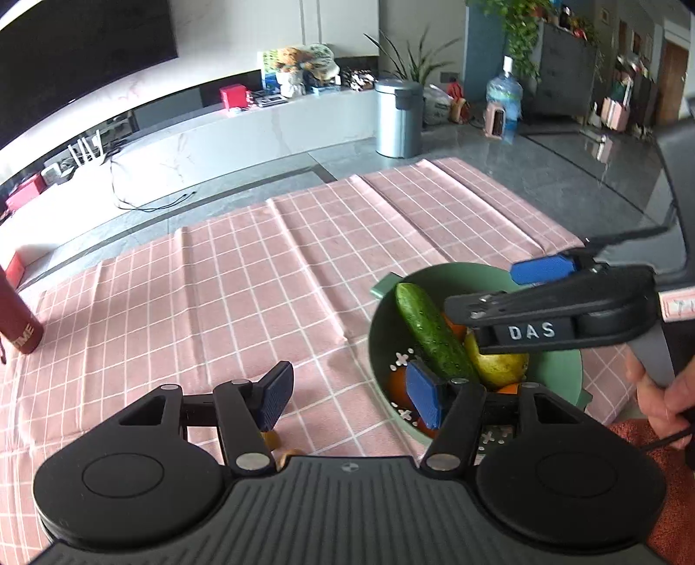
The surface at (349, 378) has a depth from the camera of 32.5 cm.
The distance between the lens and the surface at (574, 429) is 6.1 cm.
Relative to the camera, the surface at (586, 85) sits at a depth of 212.6 cm.
